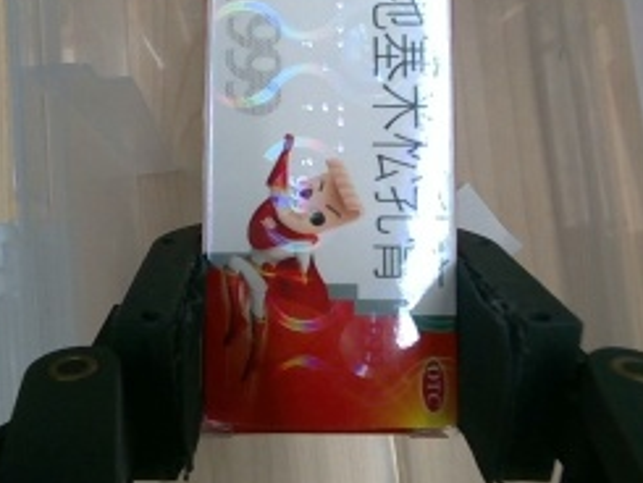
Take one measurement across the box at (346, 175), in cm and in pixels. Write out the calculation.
Real size ≈ 4.0 cm
Opposite edges: (206, 175), (452, 175)
Size in pixels = 452 − 206 = 246 px
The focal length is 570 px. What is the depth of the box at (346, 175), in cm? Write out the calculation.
Depth = focal length × real size ÷ size in pixels = 570 × 4.0 ÷ 246 = 9.3 cm
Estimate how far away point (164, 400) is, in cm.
7.5
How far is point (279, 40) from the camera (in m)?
0.094
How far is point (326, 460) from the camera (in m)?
0.206
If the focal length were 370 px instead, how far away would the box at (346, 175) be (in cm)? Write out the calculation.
Depth = focal length × real size ÷ size in pixels = 370 × 4.0 ÷ 246 = 6.0 cm
